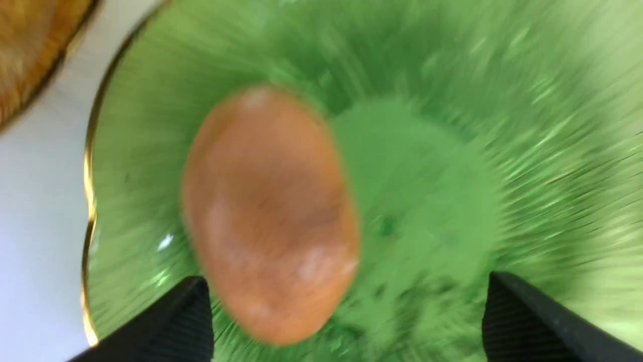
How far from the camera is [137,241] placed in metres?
0.18

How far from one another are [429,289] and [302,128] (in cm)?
10.5

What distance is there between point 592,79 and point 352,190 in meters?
0.11

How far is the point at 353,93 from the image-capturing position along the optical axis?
0.638ft

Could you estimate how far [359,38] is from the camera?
184mm

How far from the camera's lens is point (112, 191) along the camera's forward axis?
0.574ft

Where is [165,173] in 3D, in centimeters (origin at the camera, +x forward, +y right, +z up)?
(18.4, -6.7, 0.6)

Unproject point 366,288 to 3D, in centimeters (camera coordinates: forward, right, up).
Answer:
(21.1, 1.6, -4.6)

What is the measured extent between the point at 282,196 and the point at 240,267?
0.03m

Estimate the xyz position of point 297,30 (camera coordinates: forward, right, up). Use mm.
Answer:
(181, -13, 63)

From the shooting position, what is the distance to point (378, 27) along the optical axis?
0.18 metres

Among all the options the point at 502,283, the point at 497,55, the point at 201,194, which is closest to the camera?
the point at 502,283

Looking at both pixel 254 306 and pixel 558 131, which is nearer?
pixel 254 306

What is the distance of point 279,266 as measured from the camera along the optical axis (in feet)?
0.49

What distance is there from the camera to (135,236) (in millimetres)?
182

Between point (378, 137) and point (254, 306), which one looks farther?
point (378, 137)

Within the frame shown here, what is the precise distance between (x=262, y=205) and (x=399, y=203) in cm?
7.9

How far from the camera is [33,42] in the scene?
7.03 inches

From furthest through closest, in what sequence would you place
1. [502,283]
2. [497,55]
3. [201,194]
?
[497,55], [201,194], [502,283]

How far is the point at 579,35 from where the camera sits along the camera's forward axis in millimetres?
179

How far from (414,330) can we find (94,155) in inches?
6.09

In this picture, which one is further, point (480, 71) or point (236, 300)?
point (480, 71)

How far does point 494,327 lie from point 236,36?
0.446ft
